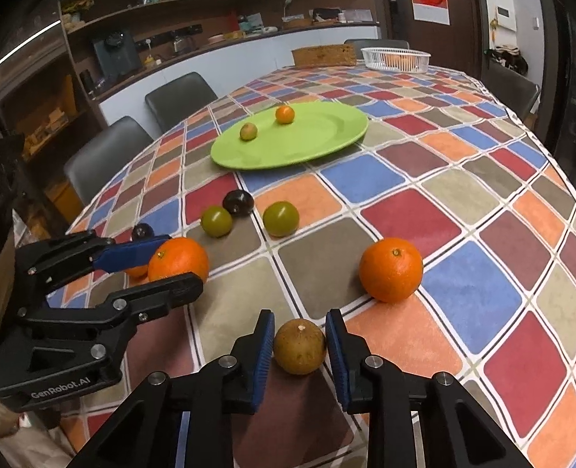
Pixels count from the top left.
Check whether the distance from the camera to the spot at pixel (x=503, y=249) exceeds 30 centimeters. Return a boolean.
false

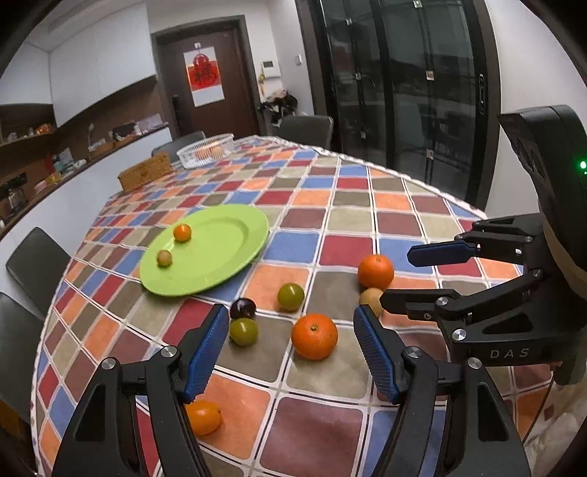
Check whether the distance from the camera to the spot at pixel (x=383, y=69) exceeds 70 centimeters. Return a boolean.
true

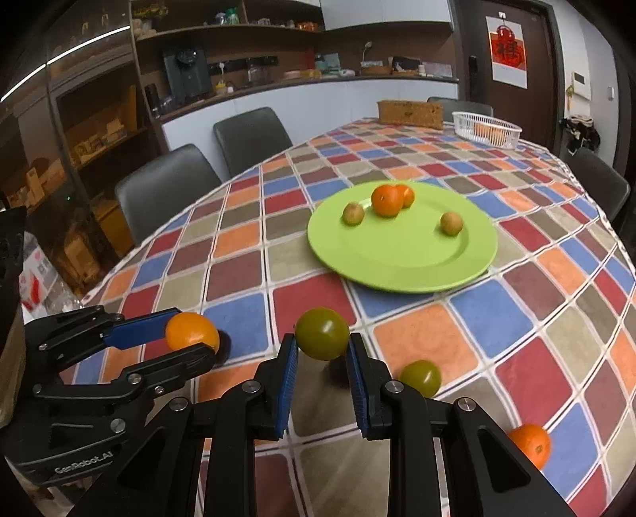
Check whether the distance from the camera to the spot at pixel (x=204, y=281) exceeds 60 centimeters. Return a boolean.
false

